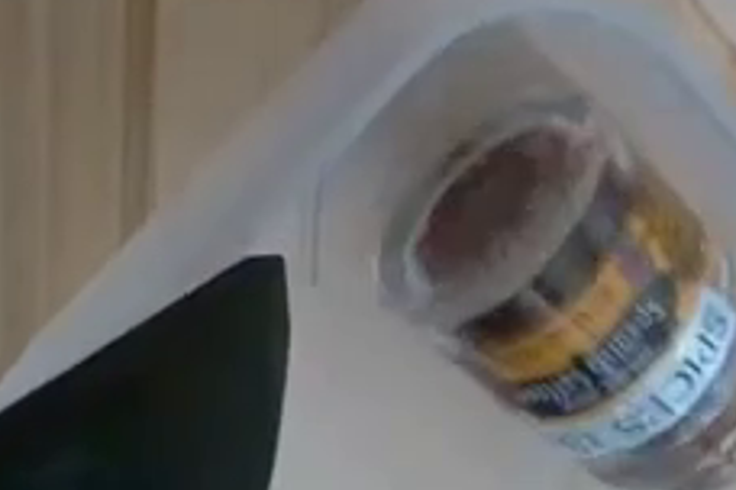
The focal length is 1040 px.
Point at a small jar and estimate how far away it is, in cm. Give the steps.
Pixel: (553, 262)
Edge pixels: (507, 404), (696, 215)
Size in pixels = √((696 - 507)² + (404 - 215)²) = 267 px
Physical size ≈ 3.4 cm
Depth = focal length · physical size / size in pixels = 1040 · 3.4 / 267 = 13.2 cm
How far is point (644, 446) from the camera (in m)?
0.134
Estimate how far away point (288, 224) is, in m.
0.172
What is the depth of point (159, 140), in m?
0.166
